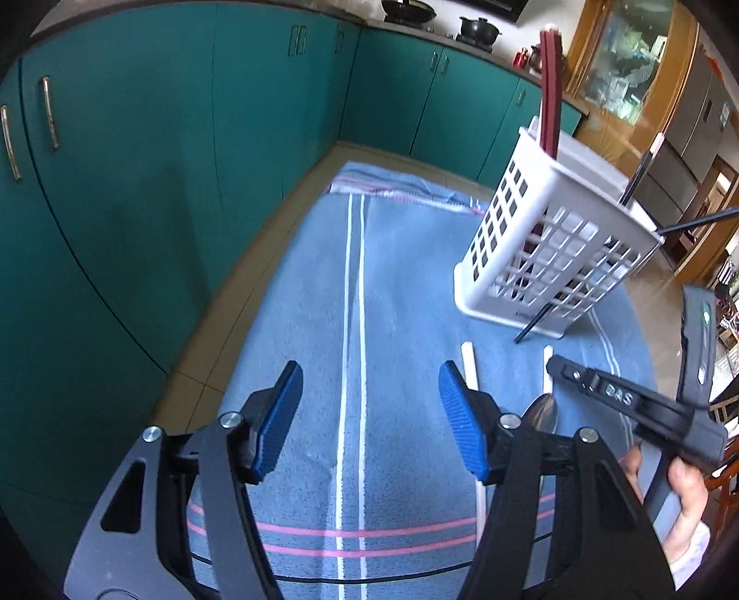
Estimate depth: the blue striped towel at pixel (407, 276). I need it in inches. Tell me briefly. 10.3 inches.
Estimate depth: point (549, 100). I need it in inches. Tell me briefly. 4.2 inches.
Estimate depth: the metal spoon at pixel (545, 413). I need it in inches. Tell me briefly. 6.8 inches.
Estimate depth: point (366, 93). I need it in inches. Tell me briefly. 48.8 inches.
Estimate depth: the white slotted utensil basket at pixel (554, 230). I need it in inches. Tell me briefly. 6.4 inches.
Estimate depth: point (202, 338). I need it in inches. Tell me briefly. 25.3 inches.
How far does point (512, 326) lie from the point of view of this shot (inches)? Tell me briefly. Its depth is about 9.9 inches.
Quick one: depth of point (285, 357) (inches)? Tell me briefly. The camera is 7.5 inches from point (285, 357).
